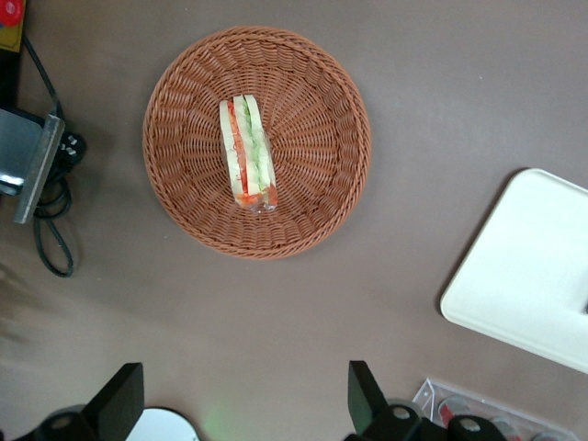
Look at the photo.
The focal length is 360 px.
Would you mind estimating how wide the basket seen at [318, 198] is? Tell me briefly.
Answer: The physical width of the basket seen at [318, 198] comes out to 29.2 cm.
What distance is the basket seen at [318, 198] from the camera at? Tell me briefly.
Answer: The range from the camera to the basket seen at [318, 198] is 51.7 cm.
